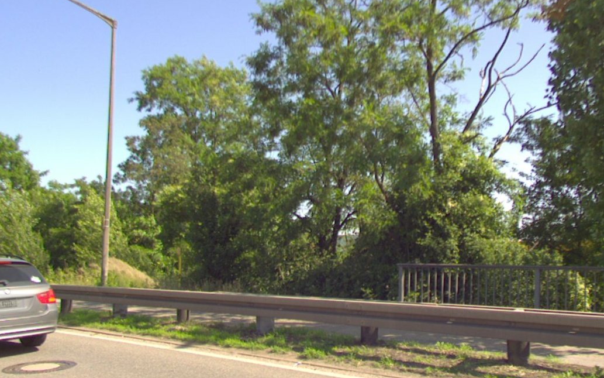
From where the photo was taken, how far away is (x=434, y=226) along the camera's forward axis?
11687mm

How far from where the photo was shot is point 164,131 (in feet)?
101

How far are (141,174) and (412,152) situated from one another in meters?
22.2

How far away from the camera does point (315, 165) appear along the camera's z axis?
14.1 m

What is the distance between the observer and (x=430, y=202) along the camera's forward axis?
1164 centimetres

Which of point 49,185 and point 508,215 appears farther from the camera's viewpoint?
point 49,185

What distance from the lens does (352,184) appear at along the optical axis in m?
15.4

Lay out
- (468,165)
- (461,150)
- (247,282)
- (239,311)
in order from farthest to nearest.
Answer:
1. (247,282)
2. (468,165)
3. (461,150)
4. (239,311)

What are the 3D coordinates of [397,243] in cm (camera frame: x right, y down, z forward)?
(203, 112, 1217)

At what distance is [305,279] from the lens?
518 inches

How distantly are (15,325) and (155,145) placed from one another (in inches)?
1044

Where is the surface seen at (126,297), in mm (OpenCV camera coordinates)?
(-3219, 1940, 10684)

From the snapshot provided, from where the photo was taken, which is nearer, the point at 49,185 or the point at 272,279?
the point at 272,279

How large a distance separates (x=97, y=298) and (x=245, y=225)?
749 cm

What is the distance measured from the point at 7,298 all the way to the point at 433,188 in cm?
748

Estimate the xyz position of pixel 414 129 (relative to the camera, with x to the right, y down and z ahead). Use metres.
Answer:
(2.06, -1.04, 10.69)

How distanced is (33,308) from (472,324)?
16.7 ft

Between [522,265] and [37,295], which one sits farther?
[522,265]

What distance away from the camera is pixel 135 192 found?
30.5 metres

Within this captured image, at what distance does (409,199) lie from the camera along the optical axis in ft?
38.7

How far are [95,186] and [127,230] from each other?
15.6ft

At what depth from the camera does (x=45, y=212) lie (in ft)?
127

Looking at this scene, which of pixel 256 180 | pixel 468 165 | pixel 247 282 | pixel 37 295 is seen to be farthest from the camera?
pixel 256 180
